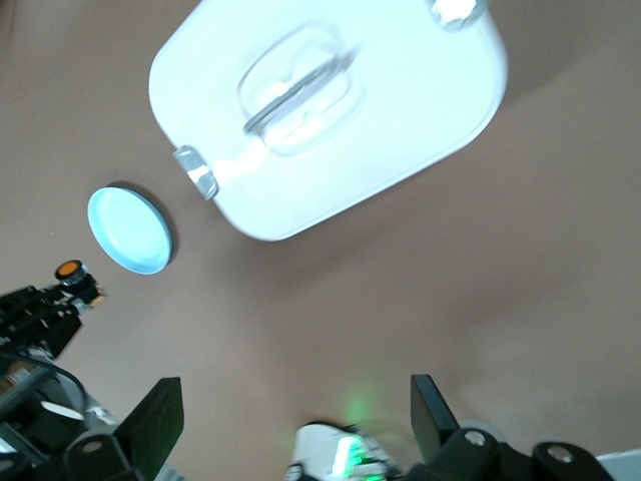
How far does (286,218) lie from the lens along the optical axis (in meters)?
0.442

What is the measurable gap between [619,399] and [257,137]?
0.650 metres

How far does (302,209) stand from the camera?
42.9 cm

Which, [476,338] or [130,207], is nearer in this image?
[476,338]

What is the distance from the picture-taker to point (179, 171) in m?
0.649

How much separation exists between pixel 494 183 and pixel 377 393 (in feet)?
1.513

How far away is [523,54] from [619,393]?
0.515m

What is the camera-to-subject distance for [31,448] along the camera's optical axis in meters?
0.310

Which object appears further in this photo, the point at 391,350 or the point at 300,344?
the point at 300,344

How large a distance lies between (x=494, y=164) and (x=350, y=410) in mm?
568

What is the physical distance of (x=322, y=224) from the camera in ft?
1.998

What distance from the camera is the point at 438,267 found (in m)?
0.578

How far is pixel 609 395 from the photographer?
0.587 metres

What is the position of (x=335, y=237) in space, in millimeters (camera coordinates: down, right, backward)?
(-6, 19, -612)

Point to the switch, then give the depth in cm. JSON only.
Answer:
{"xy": [69, 270], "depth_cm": 39.8}

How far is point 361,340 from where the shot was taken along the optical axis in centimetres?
69.7

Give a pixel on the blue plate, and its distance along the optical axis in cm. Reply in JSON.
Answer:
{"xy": [127, 229], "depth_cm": 75.7}

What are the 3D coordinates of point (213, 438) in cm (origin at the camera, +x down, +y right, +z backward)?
(53.0, -29.4, -103.8)

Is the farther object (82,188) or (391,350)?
(82,188)

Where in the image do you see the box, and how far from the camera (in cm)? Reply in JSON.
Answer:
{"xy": [332, 111], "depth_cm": 36.5}
